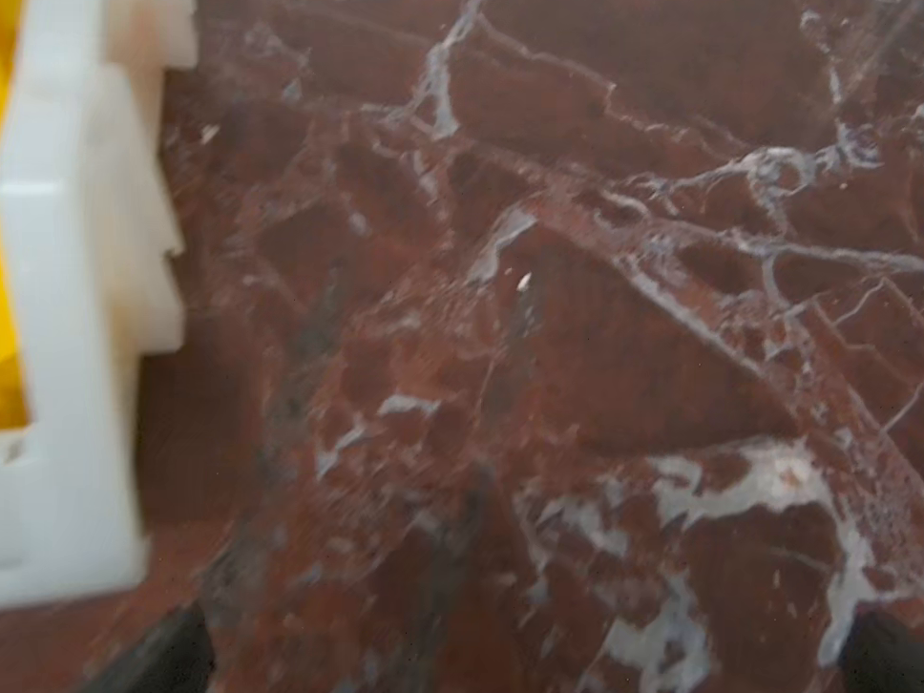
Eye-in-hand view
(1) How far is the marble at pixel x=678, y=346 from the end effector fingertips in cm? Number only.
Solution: 11.1
